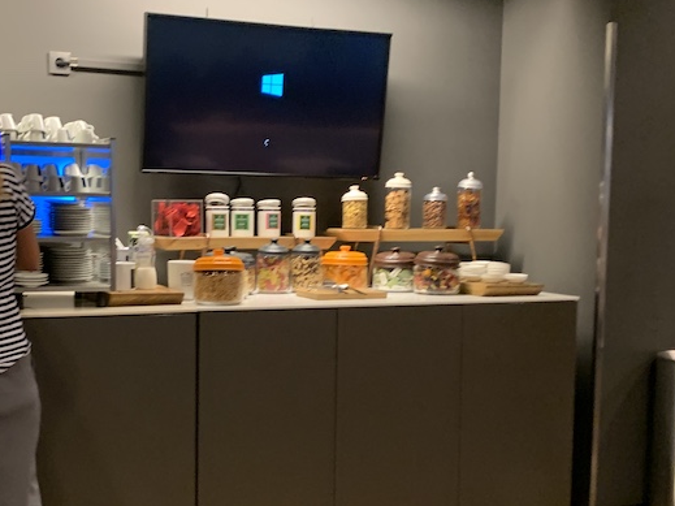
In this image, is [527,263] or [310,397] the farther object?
[527,263]

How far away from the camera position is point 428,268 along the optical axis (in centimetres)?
368

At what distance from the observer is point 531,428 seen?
3688 mm

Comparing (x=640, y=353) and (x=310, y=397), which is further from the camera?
(x=640, y=353)

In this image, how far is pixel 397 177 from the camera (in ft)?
13.1

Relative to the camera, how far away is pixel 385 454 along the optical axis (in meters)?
3.43

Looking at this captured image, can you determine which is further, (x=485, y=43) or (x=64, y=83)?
(x=485, y=43)

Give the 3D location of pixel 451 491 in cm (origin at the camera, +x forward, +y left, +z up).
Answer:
(355, -41, -86)

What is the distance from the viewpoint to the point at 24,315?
285cm

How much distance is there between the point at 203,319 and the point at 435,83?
1.64 metres

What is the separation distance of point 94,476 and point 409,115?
2.02 m

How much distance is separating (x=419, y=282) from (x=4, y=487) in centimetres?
178

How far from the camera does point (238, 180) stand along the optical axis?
3.82 meters

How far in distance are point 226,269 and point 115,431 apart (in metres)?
0.65

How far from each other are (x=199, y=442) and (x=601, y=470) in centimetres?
170

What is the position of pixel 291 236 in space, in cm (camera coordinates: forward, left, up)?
(382, 18, 7)

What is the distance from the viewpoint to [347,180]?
158 inches

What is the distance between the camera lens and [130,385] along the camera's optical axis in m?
3.01

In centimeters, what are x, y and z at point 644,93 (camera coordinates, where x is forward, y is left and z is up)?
(388, -117, 61)

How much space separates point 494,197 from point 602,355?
86cm

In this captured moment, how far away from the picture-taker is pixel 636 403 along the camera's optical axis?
3.97 m
